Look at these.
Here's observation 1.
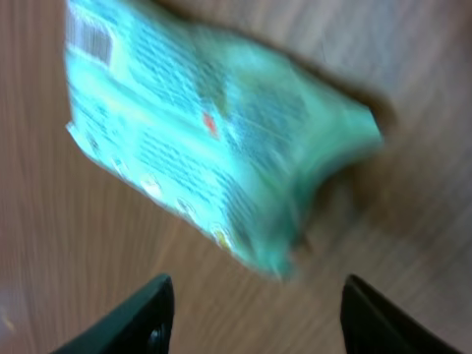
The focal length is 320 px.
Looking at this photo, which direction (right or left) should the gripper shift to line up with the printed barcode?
left
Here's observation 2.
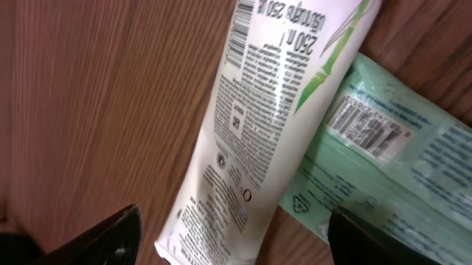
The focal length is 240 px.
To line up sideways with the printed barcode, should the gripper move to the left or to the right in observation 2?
right
